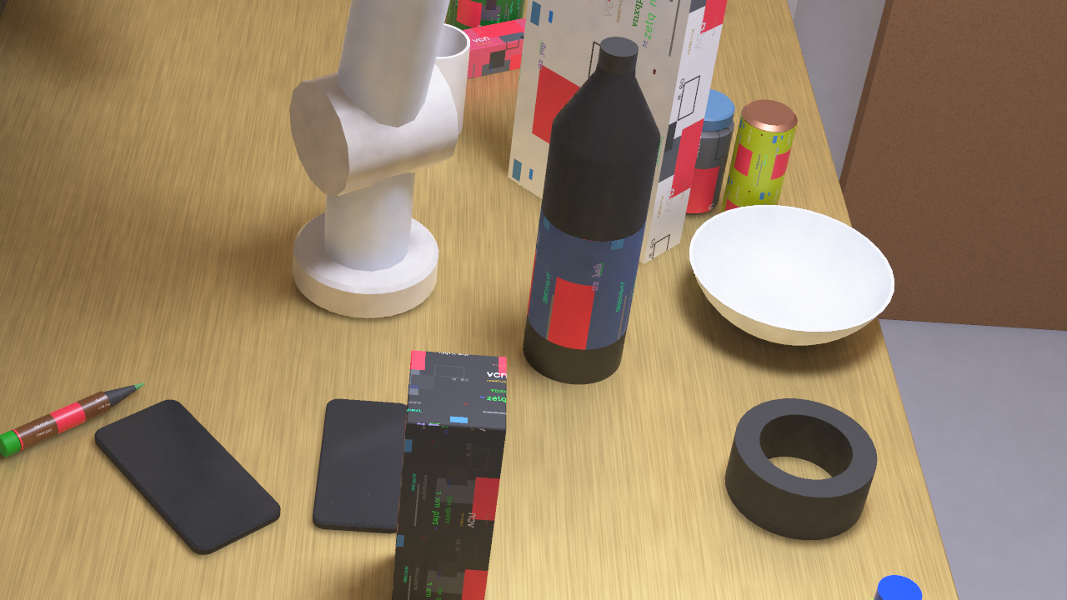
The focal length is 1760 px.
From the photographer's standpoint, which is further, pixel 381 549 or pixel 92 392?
pixel 92 392

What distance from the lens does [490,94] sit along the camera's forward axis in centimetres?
187.9

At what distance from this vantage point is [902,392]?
2955 mm

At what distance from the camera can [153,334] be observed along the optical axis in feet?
4.98

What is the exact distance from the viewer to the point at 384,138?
57.59 inches

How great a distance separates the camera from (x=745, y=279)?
5.449ft

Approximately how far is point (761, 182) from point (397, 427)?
1.483ft

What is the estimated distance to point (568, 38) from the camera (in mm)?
1619

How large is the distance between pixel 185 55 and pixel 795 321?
2.360ft

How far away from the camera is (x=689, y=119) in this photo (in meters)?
1.60

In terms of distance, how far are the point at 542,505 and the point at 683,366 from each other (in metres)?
0.22

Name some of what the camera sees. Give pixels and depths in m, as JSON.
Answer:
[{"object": "phone", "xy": [360, 467], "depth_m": 1.407}]

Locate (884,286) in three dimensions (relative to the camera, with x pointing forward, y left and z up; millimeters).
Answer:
(1609, -320, 13)

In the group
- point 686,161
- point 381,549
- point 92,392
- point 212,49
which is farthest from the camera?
point 212,49

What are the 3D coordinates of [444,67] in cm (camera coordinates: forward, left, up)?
(174.1, 8.8, 23.0)

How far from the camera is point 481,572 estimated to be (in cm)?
125.4

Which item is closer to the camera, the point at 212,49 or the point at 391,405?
the point at 391,405

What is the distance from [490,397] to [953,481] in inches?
69.35
